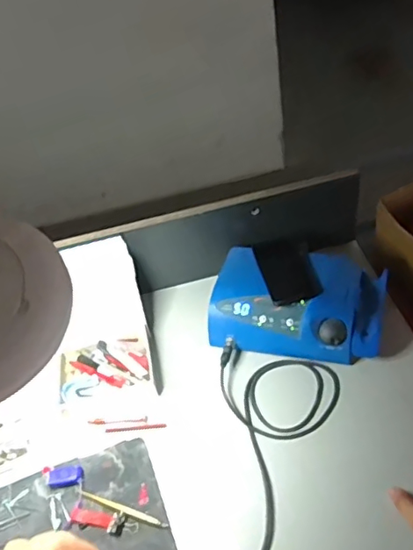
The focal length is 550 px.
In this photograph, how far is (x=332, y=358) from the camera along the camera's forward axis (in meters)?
0.820

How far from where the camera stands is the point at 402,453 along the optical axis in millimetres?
713

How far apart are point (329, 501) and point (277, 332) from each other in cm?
25.6

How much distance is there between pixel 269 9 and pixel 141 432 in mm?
2117

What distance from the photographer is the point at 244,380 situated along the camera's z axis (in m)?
0.826

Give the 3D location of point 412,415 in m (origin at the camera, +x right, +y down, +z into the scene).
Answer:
(0.288, 0.197, 0.746)

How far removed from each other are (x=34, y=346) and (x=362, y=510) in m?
0.452

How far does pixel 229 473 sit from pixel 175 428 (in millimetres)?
108

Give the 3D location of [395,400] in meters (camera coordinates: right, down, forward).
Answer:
(0.271, 0.180, 0.765)

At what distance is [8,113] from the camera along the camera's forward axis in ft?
7.394

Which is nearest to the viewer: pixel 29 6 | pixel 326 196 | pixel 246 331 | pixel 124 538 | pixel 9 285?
pixel 9 285

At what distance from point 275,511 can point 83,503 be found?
25.4 cm

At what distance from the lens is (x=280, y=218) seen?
987 millimetres

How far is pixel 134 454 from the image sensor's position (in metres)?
0.768

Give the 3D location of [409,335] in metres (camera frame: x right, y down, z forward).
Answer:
(0.322, 0.097, 0.849)

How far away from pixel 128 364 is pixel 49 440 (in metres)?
0.159

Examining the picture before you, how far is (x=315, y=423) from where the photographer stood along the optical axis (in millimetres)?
764

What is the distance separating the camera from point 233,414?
78.4 cm

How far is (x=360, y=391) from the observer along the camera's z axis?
785mm

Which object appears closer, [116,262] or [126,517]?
[126,517]

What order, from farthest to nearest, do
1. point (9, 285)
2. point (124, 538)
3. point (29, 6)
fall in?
point (29, 6)
point (124, 538)
point (9, 285)

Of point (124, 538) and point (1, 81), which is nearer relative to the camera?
point (124, 538)

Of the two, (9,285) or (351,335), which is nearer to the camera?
(9,285)
